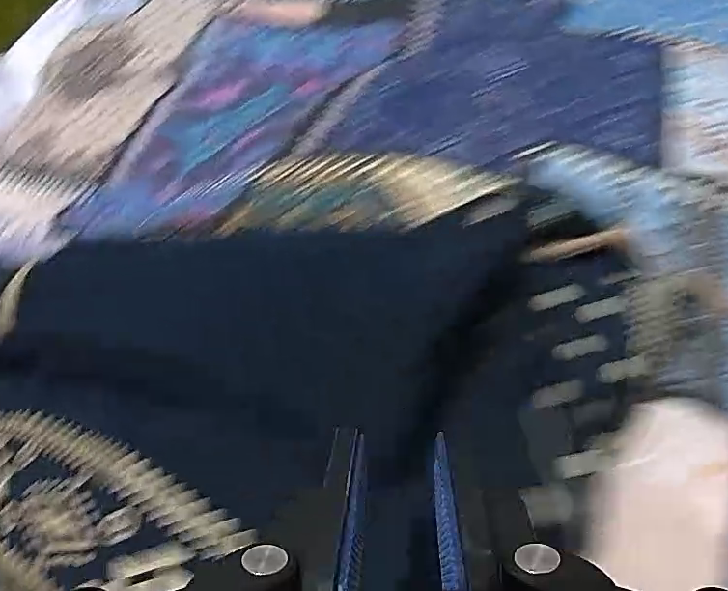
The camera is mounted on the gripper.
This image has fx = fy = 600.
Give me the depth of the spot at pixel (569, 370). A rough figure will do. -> 20cm
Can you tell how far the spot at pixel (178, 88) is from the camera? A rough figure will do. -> 50cm
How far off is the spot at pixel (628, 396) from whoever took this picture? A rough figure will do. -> 19cm
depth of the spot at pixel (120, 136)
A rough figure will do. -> 48cm
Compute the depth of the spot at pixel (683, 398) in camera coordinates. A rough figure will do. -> 20cm
